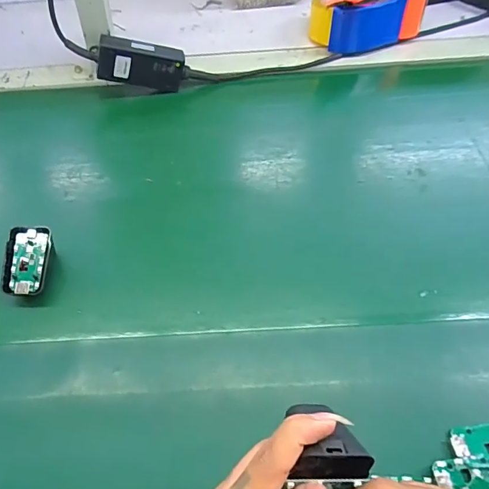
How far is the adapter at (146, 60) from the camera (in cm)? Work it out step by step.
Edge pixels: (98, 56), (183, 73)
Actual span ≈ 11.9 cm
Span in pixels = √((183 − 98)² + (73 − 56)²) = 87 px
Focal length ≈ 430 px
Depth = focal length × actual span ÷ span in pixels = 430 × 11.9 ÷ 87 = 58.8 cm
